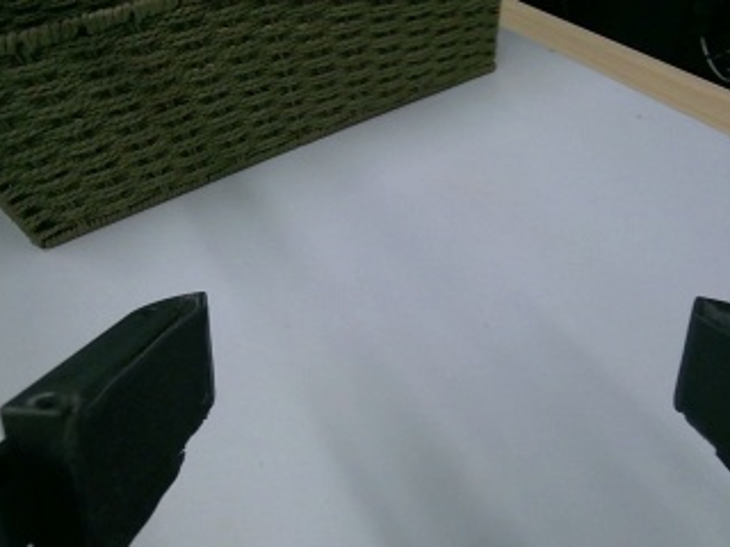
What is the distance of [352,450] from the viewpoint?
219 mm

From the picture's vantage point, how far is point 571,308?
25.5 centimetres

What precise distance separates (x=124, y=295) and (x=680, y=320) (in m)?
0.308

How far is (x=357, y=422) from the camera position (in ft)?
0.747

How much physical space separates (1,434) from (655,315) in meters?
0.327

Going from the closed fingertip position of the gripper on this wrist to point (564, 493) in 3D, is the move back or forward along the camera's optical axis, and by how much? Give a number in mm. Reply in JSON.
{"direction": "forward", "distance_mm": 84}

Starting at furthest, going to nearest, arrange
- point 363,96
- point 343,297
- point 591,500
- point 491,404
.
point 363,96 > point 343,297 > point 491,404 > point 591,500

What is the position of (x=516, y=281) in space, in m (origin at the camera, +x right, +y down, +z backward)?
(0.085, 0.004, -0.272)

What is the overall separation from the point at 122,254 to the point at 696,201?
36.4cm

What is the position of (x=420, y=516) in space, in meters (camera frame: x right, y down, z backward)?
(0.023, 0.098, -0.197)

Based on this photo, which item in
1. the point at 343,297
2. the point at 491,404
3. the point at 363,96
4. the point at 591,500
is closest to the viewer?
the point at 591,500

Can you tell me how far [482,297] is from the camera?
0.878 ft

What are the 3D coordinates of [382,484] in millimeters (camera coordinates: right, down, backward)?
(7, 89, -208)

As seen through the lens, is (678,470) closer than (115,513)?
No

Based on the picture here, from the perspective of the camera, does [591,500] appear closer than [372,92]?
Yes

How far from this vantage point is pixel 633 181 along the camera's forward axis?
12.43 inches

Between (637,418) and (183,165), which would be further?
(183,165)

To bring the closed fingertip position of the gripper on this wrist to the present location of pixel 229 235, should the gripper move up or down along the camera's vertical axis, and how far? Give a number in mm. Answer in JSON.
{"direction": "up", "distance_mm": 31}

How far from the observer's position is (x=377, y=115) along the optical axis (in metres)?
0.394

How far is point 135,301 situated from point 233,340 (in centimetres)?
7.1

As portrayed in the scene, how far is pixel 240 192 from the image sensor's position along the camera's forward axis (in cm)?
35.2

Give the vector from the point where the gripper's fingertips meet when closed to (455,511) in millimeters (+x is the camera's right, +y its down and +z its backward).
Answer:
(21, 89, -85)

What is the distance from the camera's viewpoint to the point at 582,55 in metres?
0.474

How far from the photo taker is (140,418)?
0.070m

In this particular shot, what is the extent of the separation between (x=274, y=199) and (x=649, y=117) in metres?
0.284

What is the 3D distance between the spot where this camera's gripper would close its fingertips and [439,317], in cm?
15.3

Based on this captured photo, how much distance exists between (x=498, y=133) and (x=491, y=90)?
0.207 ft
